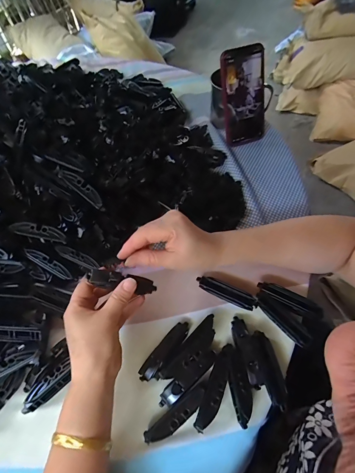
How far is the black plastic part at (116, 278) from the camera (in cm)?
33.1
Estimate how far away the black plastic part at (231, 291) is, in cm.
37.3
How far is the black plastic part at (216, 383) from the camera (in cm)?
31.5
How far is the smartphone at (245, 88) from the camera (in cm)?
50.5
